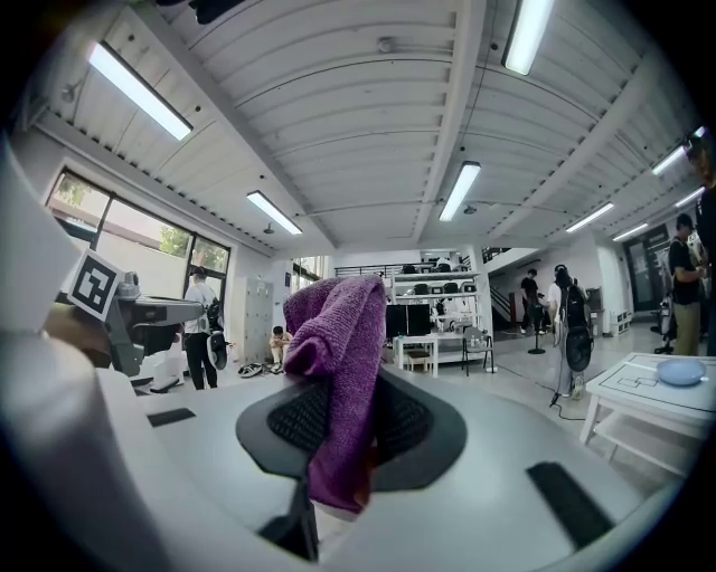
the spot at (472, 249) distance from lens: 370.3 cm
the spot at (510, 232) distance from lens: 329.1 cm
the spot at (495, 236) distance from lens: 339.0 cm
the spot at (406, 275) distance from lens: 338.6 cm
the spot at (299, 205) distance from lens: 241.9 cm
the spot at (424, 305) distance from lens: 257.3 cm
